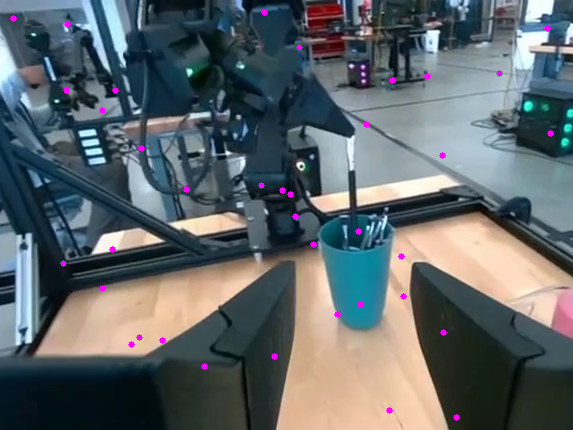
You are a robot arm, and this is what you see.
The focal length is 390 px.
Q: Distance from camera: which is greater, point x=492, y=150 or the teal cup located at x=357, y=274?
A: point x=492, y=150
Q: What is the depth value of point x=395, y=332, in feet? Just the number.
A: 1.5
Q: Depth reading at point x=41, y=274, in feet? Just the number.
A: 2.0
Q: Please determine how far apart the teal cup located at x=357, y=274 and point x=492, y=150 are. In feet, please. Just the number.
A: 11.6
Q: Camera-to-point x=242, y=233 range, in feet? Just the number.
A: 2.3
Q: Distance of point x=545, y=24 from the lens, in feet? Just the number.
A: 10.9
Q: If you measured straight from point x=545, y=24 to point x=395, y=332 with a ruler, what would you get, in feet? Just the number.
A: 13.4
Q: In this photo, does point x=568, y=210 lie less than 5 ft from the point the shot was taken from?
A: nope
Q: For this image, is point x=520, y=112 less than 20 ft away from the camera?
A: yep
